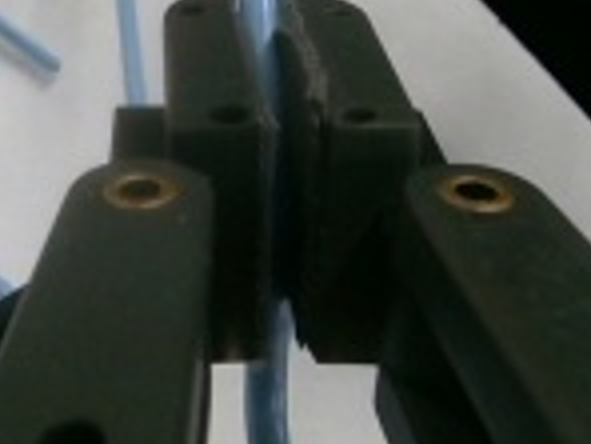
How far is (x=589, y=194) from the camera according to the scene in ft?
1.308

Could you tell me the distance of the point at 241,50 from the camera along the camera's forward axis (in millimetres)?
103

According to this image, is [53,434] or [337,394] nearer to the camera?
[53,434]

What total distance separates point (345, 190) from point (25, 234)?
0.486ft

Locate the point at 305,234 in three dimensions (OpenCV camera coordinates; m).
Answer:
(0.001, 0.001, 0.092)

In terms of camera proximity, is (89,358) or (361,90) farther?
(361,90)

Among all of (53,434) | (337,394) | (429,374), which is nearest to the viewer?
(53,434)

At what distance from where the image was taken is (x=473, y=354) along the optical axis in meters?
0.069

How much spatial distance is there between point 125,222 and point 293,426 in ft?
0.592

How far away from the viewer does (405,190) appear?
84 millimetres

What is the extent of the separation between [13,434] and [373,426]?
0.219m

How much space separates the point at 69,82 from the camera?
24.5cm

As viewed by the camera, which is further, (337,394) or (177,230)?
(337,394)

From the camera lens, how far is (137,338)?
6.2cm

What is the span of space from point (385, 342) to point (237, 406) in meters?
0.150

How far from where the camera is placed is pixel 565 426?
0.058 meters

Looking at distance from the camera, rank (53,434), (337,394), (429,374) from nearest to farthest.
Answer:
(53,434) < (429,374) < (337,394)

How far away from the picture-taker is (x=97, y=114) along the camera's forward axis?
0.247 m

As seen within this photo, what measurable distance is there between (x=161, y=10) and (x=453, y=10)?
0.167 meters

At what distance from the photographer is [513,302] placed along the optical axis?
6.9 centimetres

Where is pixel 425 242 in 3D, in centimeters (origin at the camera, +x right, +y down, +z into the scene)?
(1.1, 0.2, 7.7)

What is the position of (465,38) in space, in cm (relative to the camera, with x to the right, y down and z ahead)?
(7.6, -8.4, 39.5)
